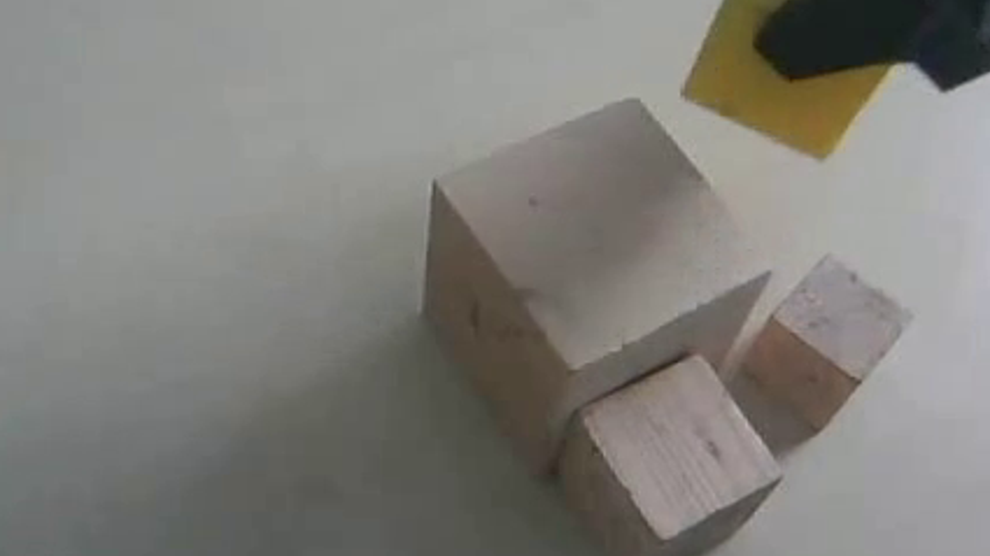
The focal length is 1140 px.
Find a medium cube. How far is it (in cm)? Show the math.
Pixel: (669, 459)
Opposite edges: (584, 518), (744, 414)
Size in pixels = sqrt((744 - 584)^2 + (518 - 414)^2) = 191 px
True size: about 6.5 cm
Distance from the camera = focal length * true size / size in pixels = 1140 * 6.5 / 191 = 38.8 cm
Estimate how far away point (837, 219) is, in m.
0.481
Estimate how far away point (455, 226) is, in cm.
36.5
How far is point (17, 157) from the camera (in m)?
0.437
